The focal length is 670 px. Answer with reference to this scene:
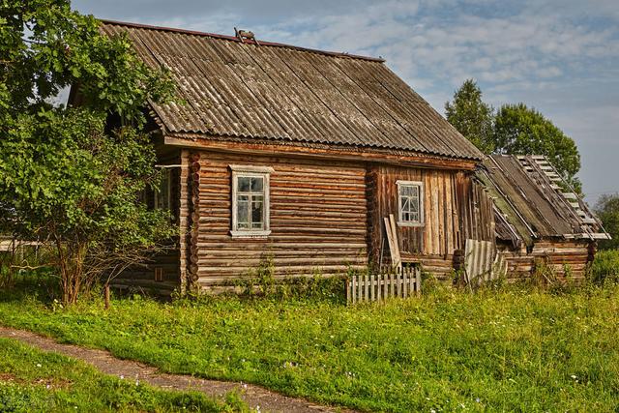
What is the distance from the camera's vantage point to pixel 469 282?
17.7 meters

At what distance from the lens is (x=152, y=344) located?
30.6 ft

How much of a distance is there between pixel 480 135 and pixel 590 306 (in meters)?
36.4

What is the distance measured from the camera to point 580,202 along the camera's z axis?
2284cm

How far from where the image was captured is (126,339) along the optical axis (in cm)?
962

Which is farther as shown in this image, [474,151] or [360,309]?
[474,151]

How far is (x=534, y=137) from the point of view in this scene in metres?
48.1

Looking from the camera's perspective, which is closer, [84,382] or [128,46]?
[84,382]

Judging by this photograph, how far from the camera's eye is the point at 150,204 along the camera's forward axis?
15672 mm

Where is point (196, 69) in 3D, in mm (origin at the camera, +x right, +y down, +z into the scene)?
(-2830, -3449, 16766)

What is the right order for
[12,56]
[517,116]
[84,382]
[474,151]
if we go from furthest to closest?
[517,116]
[474,151]
[12,56]
[84,382]

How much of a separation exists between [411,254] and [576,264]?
286 inches

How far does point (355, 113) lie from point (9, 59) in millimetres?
8832

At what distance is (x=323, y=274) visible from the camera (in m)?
15.8

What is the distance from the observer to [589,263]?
21.7 meters

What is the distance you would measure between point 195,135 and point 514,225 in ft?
34.9

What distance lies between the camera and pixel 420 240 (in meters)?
17.3

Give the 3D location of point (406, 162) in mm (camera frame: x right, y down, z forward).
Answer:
(2455, -1124, 16859)

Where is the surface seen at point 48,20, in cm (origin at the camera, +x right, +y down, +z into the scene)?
(-442, -315, 1131)

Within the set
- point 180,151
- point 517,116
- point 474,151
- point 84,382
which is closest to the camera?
point 84,382

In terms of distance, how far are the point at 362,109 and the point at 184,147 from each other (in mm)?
5949

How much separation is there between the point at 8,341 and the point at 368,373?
4.96 meters
